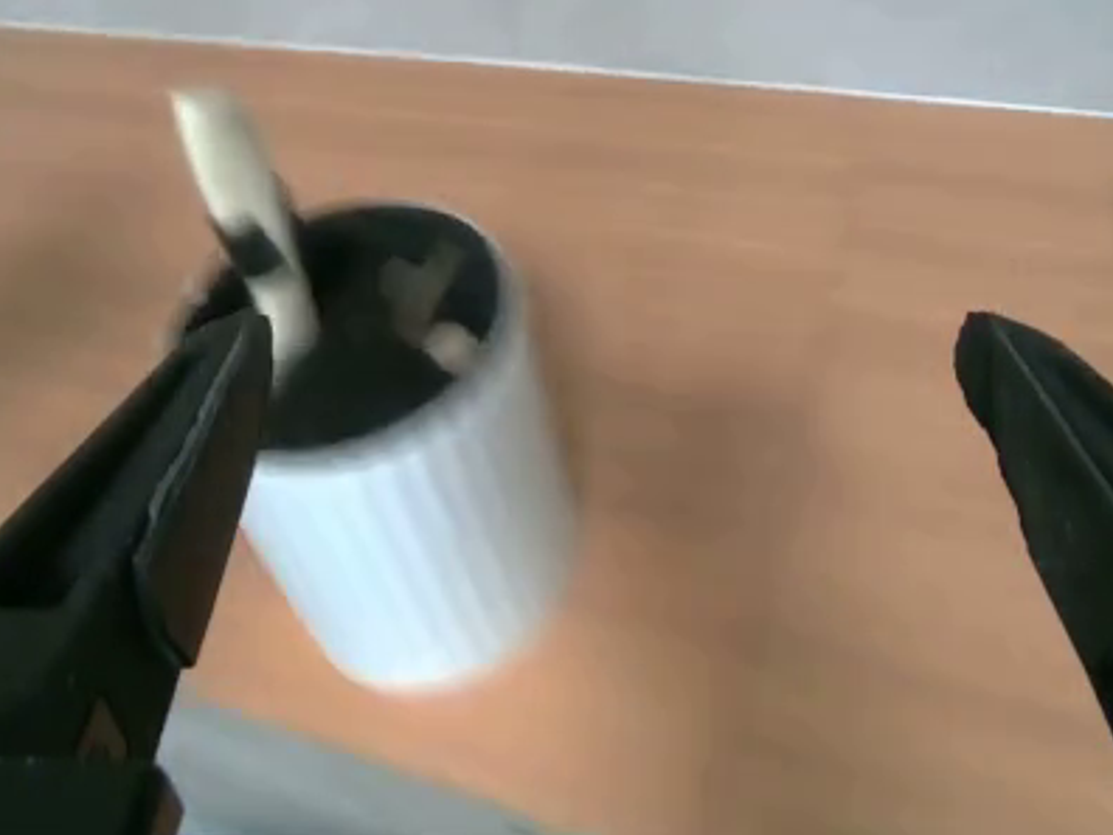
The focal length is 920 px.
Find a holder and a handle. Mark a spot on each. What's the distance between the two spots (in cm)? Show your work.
Holder: at (400, 487), depth ≈ 36.0 cm
Handle: at (231, 186), depth ≈ 30.9 cm
Difference across the image ≈ 11.9 cm
Depth difference = 36.0 - 30.9 = 5.1 cm
Straight-line distance = √(difference across the image² + depth difference²) = √(11.9² + 5.1²) = 12.9 cm
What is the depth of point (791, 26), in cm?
68.8
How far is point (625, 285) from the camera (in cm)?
62.6
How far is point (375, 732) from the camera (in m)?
0.46
